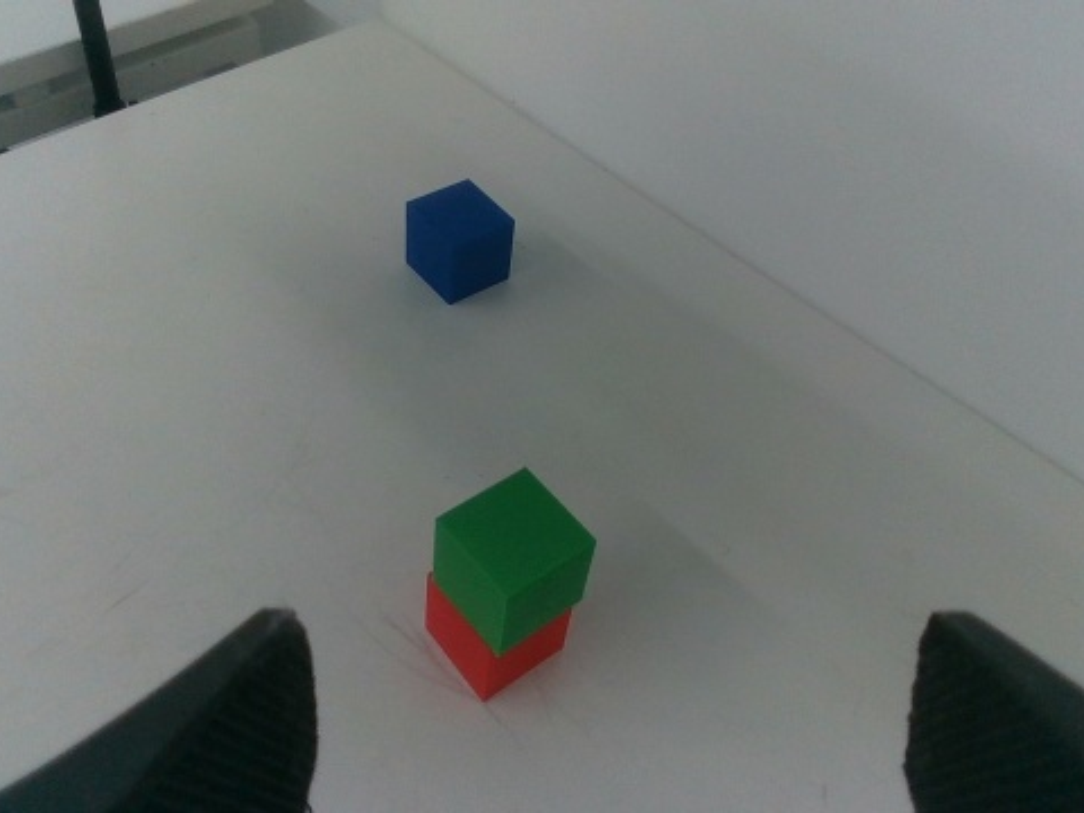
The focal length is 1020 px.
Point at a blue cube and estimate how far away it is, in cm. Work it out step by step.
Position in the image: (457, 242)
Opposite edges: (437, 190), (481, 289)
Size in the image = √((481 − 437)² + (289 − 190)²) = 108 px
True size ≈ 6.9 cm
Depth = focal length × true size ÷ size in the image = 1020 × 6.9 ÷ 108 = 65.2 cm
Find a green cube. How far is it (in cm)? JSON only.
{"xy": [513, 554], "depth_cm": 42.3}
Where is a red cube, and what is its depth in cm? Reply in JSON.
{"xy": [491, 674], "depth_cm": 46.5}
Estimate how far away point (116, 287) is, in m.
0.632
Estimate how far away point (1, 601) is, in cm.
48.5
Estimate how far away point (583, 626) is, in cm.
52.0
